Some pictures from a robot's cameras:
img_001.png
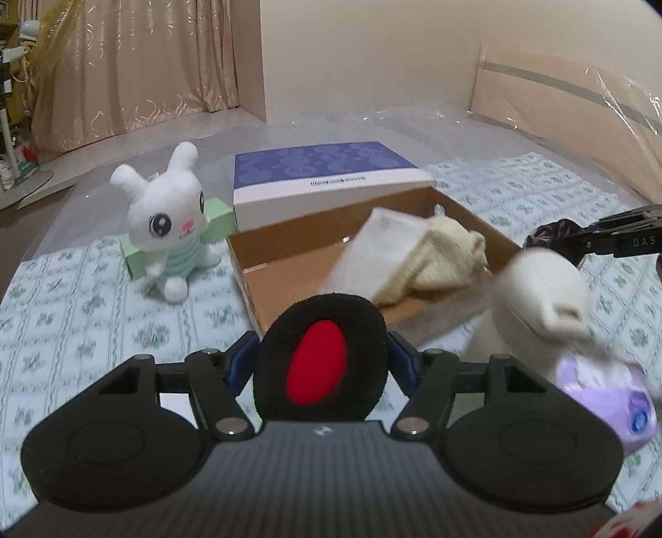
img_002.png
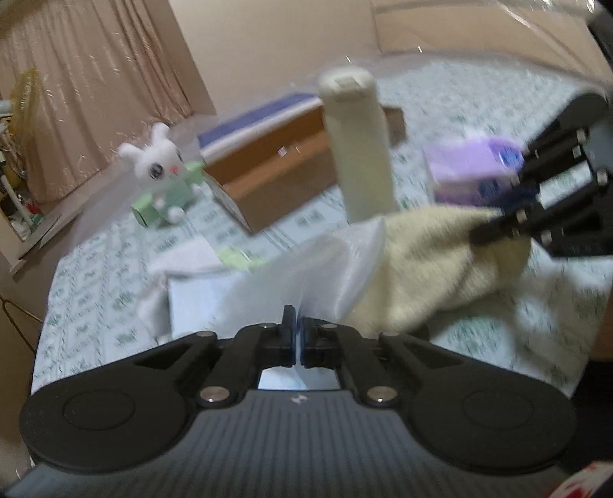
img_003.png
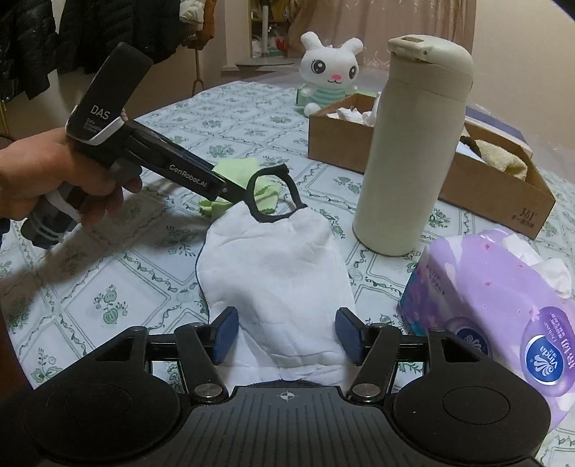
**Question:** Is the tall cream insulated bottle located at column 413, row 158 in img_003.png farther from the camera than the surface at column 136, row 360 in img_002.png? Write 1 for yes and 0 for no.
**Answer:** 1

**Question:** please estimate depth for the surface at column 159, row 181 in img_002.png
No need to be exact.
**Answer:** 18 inches

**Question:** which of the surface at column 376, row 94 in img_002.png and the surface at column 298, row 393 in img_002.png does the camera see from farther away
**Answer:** the surface at column 376, row 94 in img_002.png

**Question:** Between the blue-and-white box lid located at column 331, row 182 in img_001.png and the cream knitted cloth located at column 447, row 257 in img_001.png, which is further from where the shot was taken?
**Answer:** the blue-and-white box lid

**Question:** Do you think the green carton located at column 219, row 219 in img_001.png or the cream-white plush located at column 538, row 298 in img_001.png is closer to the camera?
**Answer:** the cream-white plush

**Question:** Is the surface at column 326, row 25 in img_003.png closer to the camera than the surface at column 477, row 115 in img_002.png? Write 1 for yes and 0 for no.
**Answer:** 0

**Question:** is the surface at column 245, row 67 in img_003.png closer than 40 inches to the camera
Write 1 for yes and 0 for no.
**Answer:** 0

